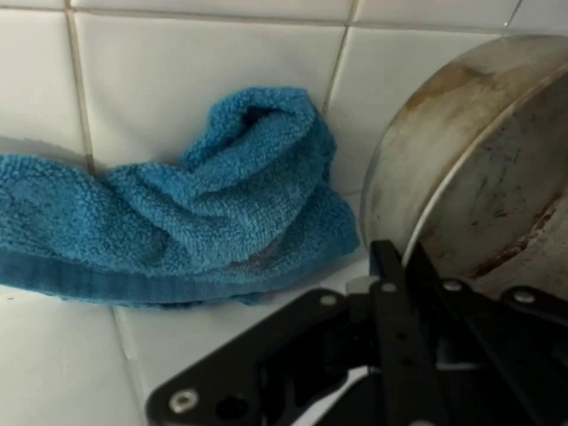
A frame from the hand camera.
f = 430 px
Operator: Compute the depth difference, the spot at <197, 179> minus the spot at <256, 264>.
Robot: -32 mm
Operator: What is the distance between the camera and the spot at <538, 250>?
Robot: 211 mm
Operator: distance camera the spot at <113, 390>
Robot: 195 mm
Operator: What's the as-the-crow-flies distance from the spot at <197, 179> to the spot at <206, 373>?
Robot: 95 mm
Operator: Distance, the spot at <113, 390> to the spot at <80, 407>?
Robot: 13 mm
